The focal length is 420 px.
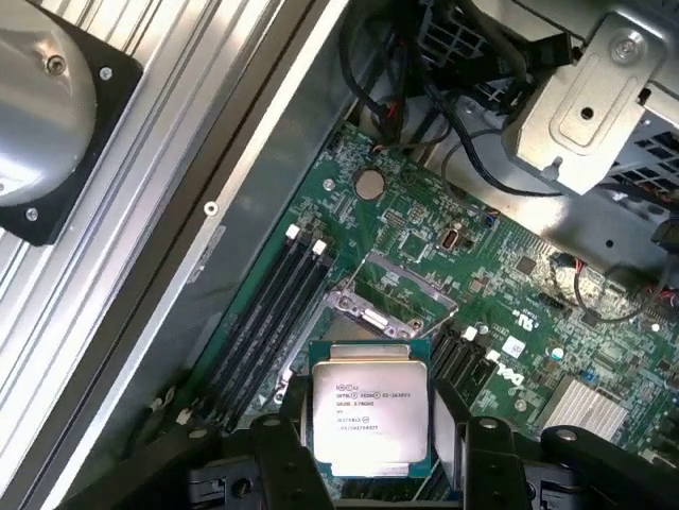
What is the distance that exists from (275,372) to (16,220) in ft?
0.755

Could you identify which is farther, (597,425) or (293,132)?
(597,425)

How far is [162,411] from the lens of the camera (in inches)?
11.42

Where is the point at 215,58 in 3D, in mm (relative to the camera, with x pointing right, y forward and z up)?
(-94, 317, 154)

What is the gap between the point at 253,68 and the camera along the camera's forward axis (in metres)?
0.139

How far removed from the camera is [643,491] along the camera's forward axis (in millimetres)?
79

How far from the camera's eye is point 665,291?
0.282m

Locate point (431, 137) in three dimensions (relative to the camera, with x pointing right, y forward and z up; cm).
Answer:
(6.8, 30.6, 9.0)

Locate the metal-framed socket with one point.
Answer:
(390, 302)

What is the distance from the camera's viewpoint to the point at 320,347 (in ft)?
0.499

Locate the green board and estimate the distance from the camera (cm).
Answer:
(509, 308), 29.2 cm

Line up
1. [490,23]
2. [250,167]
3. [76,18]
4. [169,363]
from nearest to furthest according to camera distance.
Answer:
[250,167] → [490,23] → [169,363] → [76,18]

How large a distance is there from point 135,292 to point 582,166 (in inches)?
8.22

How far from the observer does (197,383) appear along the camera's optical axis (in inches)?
11.82

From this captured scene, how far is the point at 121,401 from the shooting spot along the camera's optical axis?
153 millimetres

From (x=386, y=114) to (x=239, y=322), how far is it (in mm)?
172

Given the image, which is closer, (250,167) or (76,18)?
(250,167)

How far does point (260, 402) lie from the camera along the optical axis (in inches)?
11.77

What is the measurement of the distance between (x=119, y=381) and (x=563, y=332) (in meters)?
0.277
